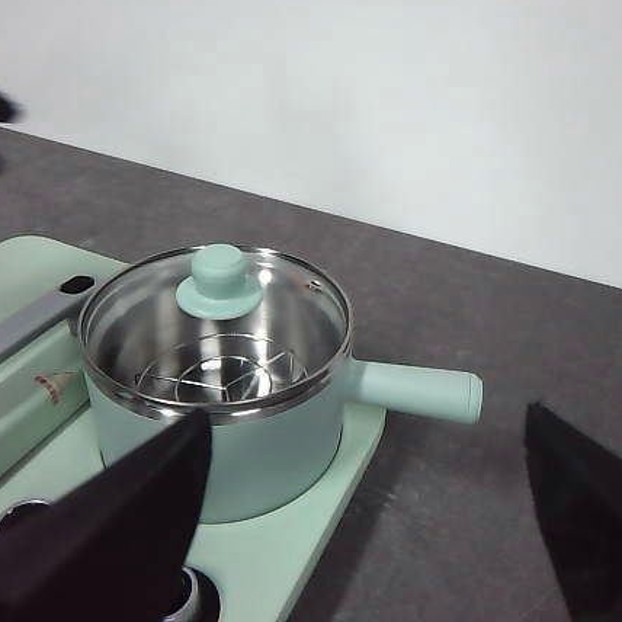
* **sideways alignment to the lid at (196, 346):** left by 114 millimeters
* **forward gap from fingertips along the tool axis to the lid at (196, 346):** 283 millimeters
